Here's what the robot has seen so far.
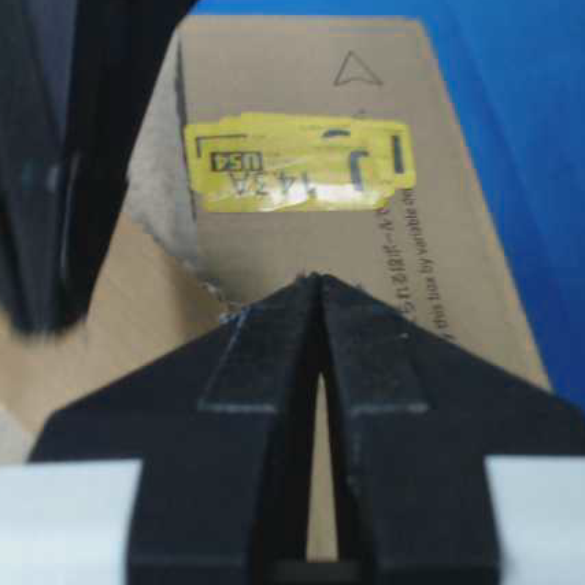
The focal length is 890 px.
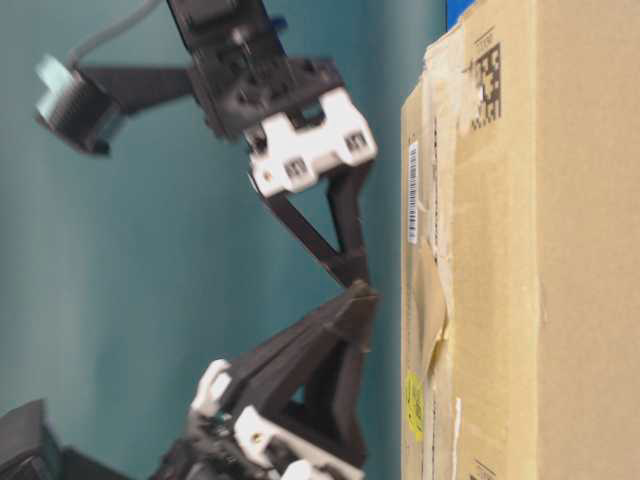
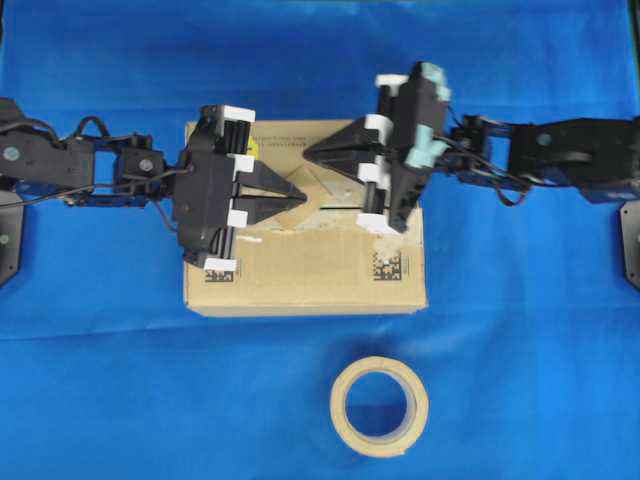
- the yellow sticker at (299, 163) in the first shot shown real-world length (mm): 61
